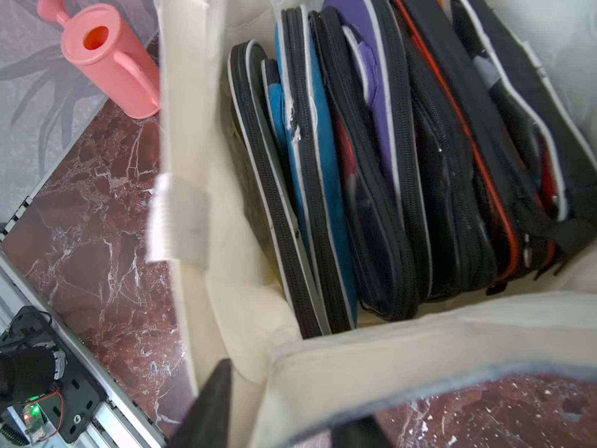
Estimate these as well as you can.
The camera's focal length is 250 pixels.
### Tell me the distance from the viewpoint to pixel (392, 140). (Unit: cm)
17.1 cm

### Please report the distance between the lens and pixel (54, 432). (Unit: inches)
12.7 in

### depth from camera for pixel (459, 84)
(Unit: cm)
17.3 cm

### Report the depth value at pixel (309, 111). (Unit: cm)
17.8 cm

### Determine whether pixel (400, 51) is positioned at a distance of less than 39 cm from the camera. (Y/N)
Y

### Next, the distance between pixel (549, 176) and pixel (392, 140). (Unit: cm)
9.2 cm

